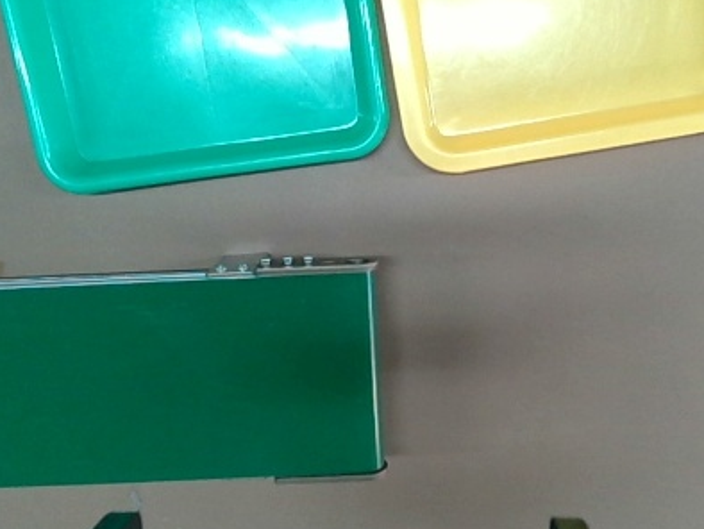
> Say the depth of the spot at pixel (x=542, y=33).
Maybe 19 inches.
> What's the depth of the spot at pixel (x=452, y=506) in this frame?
Looks like 23 inches.
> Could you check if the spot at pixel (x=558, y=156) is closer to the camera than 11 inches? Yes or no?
no
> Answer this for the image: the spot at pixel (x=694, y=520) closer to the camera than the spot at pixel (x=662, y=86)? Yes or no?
no
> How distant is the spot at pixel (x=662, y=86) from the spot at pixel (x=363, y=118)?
The distance is about 9 inches.
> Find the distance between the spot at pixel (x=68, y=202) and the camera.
The spot at pixel (x=68, y=202) sits about 21 inches away.
